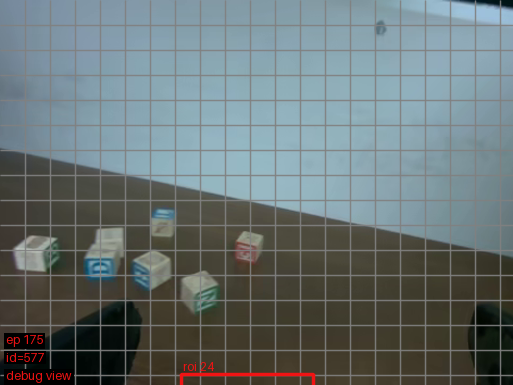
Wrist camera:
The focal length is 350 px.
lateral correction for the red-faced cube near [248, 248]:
left
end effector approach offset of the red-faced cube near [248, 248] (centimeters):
33.1
